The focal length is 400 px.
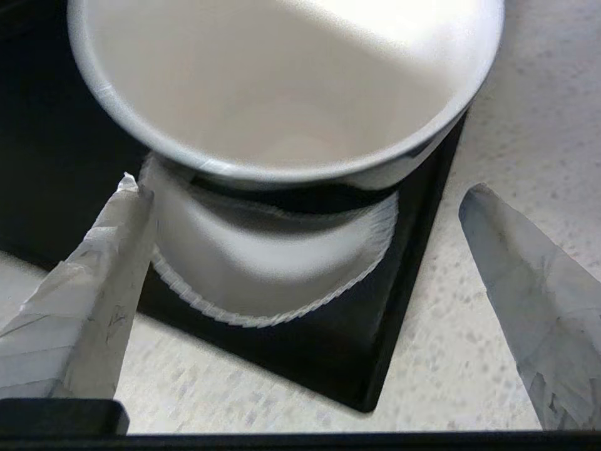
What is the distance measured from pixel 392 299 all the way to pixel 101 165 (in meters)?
0.132

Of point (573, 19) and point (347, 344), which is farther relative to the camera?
point (573, 19)

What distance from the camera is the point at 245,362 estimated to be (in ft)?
0.491

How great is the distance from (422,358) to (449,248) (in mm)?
44

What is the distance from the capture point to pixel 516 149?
179 millimetres

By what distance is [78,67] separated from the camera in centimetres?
18.2

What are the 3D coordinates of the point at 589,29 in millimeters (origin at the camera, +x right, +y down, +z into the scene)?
(135, -92, 198)

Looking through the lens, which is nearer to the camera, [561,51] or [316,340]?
[316,340]

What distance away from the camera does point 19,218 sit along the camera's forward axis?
6.34 inches

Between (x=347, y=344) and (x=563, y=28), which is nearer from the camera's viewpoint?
(x=347, y=344)

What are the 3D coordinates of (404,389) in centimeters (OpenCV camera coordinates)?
(3.7, 5.9, 14.9)

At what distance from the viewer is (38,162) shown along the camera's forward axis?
168mm

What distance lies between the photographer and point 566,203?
0.172 metres

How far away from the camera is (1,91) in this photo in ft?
0.578

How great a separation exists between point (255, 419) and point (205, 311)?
43 mm

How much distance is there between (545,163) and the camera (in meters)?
0.177

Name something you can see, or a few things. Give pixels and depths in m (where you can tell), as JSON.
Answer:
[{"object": "cup", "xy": [281, 88]}, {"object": "bare counter", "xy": [563, 124], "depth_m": 0.183}, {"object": "tray", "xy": [376, 350], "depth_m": 0.149}, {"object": "white saucer", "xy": [275, 281], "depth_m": 0.153}]

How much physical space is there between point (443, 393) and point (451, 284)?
40 millimetres
